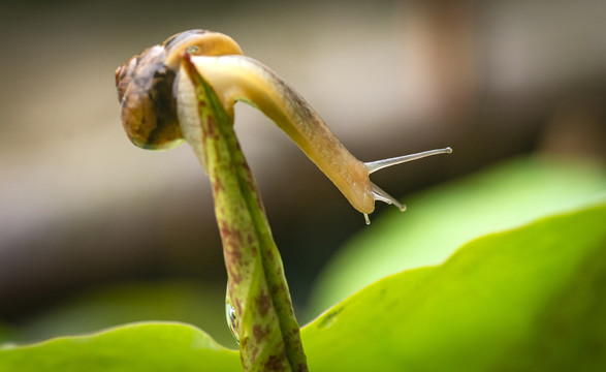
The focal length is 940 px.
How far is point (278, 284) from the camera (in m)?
0.088
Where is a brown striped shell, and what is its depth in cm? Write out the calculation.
Position in the image: (159, 86)
Edges: (128, 136), (200, 30)
Size in the image = √((200 − 128)² + (136 − 30)²) = 128 px
Physical size ≈ 1.2 cm
Distance = focal length × physical size / size in the image = 940 × 1.2 / 128 = 8.8 cm
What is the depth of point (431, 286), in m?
0.103
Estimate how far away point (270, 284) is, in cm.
8.8
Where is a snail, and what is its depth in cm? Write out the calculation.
Position in the image: (233, 83)
Edges: (119, 67), (450, 151)
Size in the image = √((450 − 119)² + (151 − 67)²) = 341 px
Physical size ≈ 3.2 cm
Distance = focal length × physical size / size in the image = 940 × 3.2 / 341 = 8.8 cm
